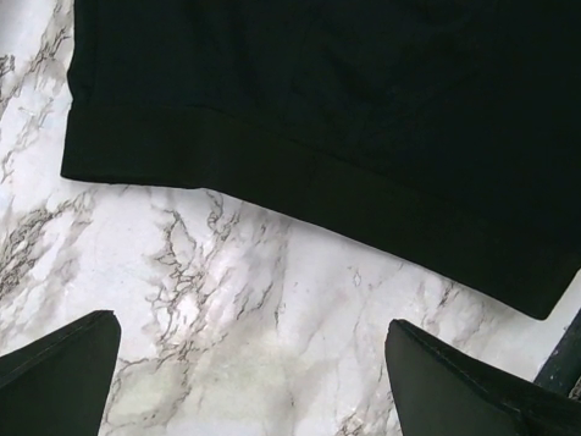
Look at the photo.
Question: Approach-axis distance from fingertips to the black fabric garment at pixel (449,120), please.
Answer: 0.140 m forward.

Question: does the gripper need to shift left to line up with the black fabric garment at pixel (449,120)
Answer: No

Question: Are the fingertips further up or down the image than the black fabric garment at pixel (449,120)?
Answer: Down.

